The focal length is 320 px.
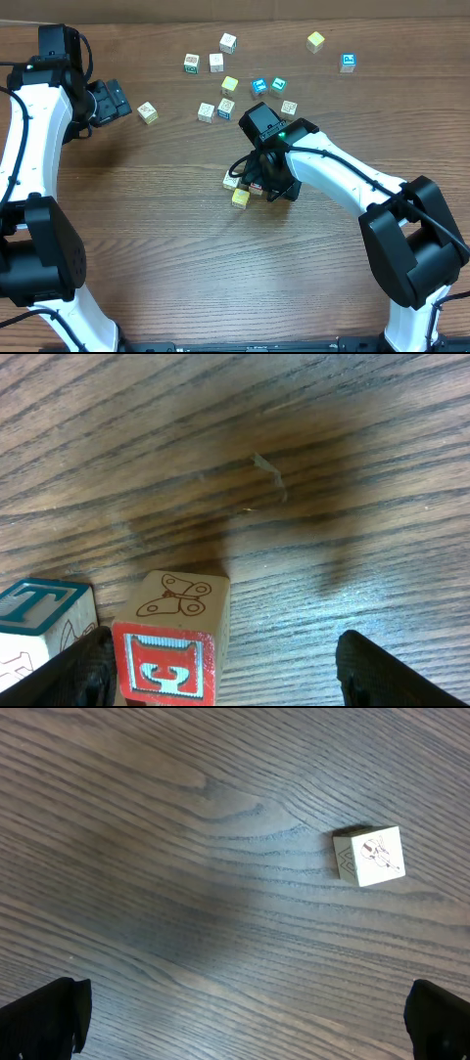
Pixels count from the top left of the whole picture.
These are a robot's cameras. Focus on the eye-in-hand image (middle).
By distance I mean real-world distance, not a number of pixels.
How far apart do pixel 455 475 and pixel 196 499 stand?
7.8cm

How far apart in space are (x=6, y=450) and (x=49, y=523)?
0.028 meters

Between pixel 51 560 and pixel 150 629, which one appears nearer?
pixel 150 629

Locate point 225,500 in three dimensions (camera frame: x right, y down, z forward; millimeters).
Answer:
(-3, -10, 103)

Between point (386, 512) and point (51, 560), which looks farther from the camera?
point (51, 560)

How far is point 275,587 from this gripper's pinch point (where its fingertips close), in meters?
0.027

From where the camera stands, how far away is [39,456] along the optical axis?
0.106 m

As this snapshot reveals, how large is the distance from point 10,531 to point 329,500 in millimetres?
116

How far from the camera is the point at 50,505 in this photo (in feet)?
0.368

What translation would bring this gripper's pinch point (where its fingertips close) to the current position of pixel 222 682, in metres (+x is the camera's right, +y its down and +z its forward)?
(-0.005, 0.029, 0.037)

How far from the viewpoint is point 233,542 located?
4.25 inches

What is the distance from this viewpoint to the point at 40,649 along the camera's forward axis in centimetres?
9.7

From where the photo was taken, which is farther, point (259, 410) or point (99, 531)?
point (99, 531)

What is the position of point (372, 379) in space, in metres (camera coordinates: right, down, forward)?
(0.037, -0.041, 0.086)

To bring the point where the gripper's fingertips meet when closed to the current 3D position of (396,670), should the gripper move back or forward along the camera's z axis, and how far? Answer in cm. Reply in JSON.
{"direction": "back", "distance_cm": 2.5}

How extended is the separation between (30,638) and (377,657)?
9.8 centimetres

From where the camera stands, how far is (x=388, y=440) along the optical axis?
0.297 feet

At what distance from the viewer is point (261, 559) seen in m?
0.109

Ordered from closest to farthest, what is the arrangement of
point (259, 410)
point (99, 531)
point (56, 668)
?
1. point (56, 668)
2. point (259, 410)
3. point (99, 531)

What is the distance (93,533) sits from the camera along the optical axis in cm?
11.4

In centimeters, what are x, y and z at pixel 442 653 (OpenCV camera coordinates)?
(7.4, 4.4, 11.3)

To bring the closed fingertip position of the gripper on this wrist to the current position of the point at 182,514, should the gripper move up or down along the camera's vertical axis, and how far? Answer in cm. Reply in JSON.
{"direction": "up", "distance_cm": 4.0}

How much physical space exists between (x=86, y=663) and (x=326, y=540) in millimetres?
76

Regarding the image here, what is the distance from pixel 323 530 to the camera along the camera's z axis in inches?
4.04

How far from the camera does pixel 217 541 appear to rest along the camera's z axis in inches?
4.28

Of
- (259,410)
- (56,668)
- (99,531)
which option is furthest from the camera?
(99,531)

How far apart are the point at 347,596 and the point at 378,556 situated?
0.018 metres
